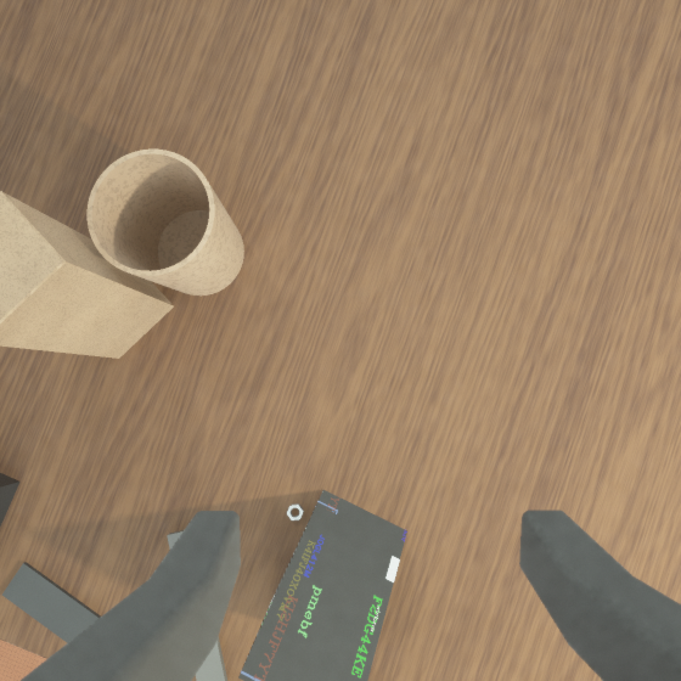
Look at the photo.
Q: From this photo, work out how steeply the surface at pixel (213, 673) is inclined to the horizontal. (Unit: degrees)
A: 0 deg.
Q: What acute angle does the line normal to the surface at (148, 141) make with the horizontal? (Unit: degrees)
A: 90 deg.
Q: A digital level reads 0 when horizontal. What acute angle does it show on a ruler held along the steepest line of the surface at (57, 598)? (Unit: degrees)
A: 1 deg.
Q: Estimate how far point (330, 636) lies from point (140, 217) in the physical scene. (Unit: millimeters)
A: 271mm.
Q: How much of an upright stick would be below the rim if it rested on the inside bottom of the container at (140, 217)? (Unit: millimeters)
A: 88mm.
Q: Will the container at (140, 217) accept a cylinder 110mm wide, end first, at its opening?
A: No.
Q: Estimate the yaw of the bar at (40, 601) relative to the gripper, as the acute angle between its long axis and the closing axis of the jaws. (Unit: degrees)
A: 33 deg.
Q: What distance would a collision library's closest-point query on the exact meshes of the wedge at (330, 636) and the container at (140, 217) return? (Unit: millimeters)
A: 153mm.
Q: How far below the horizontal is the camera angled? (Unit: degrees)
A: 85 deg.
